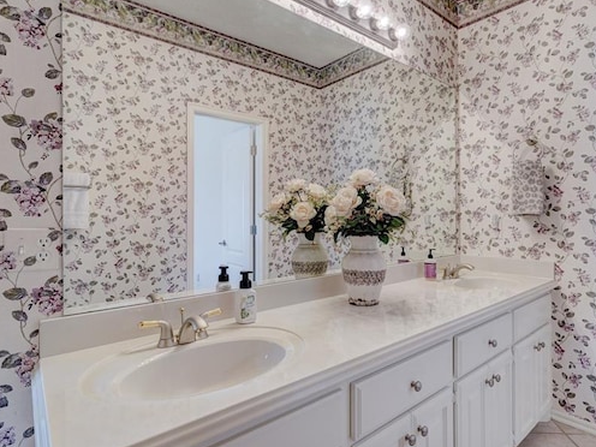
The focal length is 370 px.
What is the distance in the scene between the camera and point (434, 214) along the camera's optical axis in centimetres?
227

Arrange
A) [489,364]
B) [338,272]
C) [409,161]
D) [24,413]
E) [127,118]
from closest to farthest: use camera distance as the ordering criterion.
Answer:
[24,413]
[127,118]
[489,364]
[338,272]
[409,161]

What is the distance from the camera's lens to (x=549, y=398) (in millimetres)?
1908

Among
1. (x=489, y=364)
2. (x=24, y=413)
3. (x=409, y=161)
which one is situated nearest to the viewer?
(x=24, y=413)

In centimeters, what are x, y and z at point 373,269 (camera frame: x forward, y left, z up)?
(142, -29, -18)

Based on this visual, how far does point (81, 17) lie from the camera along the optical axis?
3.69 ft

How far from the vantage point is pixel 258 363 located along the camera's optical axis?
1.10m

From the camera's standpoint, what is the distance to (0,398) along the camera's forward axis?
3.10ft

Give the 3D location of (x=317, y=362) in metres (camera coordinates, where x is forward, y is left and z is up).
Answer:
(0.89, -0.05, -0.34)

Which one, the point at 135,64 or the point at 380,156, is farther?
the point at 380,156

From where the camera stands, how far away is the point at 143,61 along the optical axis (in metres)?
1.24

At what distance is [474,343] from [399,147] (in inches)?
45.6

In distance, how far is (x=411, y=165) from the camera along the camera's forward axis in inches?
84.2

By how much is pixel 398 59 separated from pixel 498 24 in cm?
74

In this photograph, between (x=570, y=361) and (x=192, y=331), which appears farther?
(x=570, y=361)

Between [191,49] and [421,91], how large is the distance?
1.42 m

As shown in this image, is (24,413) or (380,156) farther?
(380,156)

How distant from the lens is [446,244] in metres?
2.34

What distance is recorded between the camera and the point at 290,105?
164 centimetres

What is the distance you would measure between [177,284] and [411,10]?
6.45ft

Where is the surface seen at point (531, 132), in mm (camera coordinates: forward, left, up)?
(2043, -1354, 524)

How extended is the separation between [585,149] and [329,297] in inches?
61.3

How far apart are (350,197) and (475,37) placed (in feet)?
5.70
